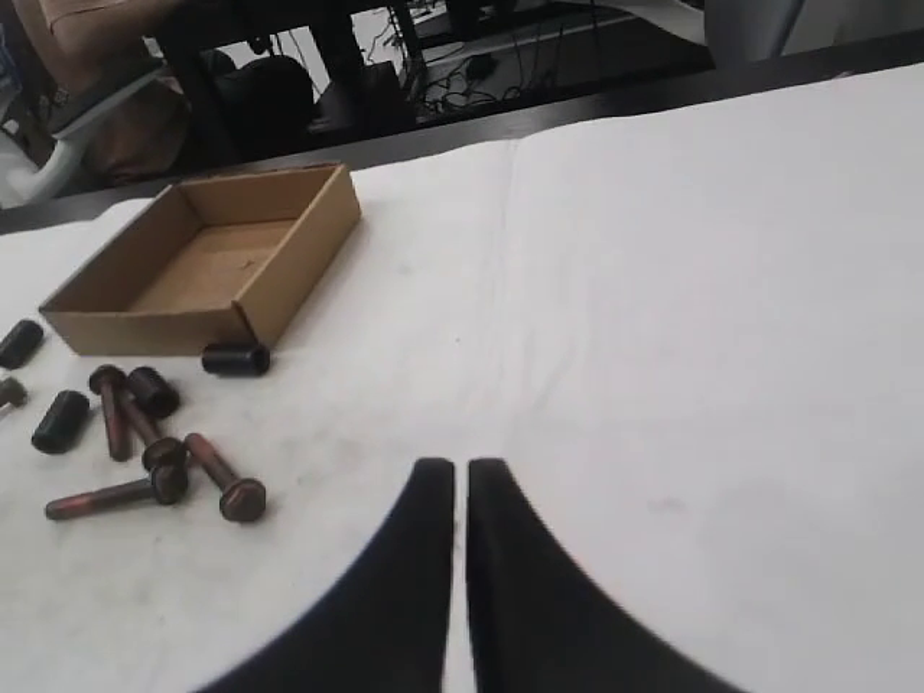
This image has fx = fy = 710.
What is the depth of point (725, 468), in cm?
27.3
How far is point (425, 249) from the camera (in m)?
0.451
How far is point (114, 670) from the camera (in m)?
0.269
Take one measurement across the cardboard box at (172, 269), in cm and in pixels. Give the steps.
Real span ≈ 17.1 cm
Endpoints: (66, 282), (337, 251)
Span in the image = √((337 − 66)² + (282 − 251)²) = 273 px
